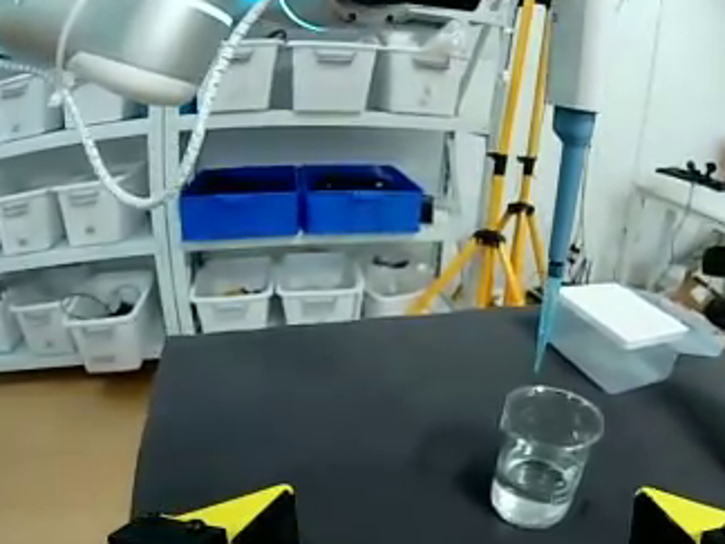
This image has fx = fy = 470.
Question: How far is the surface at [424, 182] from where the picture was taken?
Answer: About 7.4 feet from the camera.

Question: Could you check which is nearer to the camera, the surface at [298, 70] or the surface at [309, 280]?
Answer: That's the surface at [298, 70].

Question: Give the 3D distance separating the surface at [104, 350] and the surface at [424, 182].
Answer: I get 5.2 feet.

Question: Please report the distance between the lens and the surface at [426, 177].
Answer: I'd say 7.4 feet.

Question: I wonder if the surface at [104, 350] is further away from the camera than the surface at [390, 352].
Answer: yep

